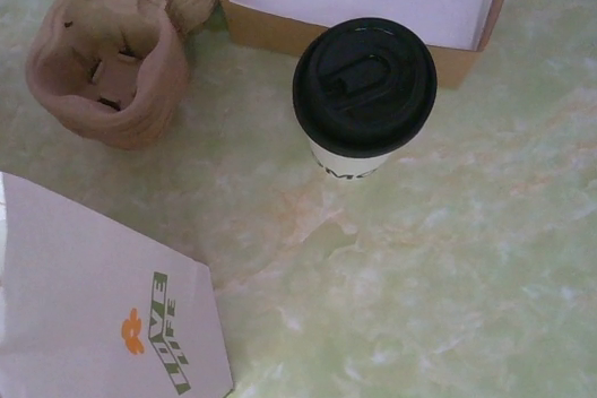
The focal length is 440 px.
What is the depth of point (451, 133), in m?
0.377
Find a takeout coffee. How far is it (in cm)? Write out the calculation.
Location: (365, 94)
Edges: (306, 136), (422, 41)
Apparent size = sqrt((422 - 306)^2 + (136 - 41)^2) = 150 px
Real size ≈ 9.0 cm
Depth = focal length * real size / apparent size = 440 * 9.0 / 150 = 26.4 cm
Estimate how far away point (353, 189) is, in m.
0.381
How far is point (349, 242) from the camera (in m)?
0.376
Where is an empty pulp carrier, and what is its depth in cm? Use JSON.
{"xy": [110, 71], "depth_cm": 36.5}
